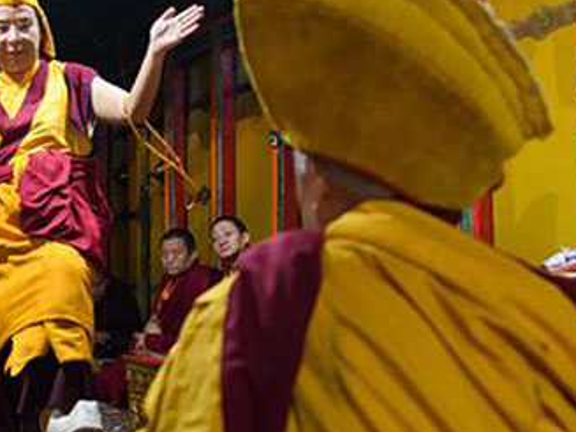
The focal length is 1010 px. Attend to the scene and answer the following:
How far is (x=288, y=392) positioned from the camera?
1.18 meters

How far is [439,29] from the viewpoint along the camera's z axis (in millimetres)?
1263

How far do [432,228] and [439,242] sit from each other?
0.02m

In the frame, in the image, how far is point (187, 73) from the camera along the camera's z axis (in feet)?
29.4

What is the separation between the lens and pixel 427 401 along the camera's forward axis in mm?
1212

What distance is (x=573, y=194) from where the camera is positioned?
16.5 ft

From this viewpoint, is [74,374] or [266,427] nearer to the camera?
[266,427]

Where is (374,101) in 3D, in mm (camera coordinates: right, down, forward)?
(110, -146, 1284)

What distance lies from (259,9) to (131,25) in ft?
29.8

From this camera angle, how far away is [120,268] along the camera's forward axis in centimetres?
1055

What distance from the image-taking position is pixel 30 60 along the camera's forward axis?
371 centimetres

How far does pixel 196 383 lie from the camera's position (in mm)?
1215

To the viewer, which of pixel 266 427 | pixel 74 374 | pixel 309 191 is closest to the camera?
pixel 266 427

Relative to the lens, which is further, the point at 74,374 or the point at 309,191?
the point at 74,374

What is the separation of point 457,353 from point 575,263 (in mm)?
2894

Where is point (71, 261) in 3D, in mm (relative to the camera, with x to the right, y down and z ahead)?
(-752, 158, 3492)

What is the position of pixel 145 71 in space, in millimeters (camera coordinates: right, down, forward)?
(-492, -498, 3453)

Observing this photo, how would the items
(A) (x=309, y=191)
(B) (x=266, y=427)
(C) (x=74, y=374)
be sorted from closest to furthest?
(B) (x=266, y=427) → (A) (x=309, y=191) → (C) (x=74, y=374)

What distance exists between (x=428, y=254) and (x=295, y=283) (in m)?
0.18

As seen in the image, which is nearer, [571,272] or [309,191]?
[309,191]

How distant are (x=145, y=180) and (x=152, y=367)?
4.02m

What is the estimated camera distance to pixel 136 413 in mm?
6074

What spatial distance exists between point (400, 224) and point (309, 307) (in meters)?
0.17
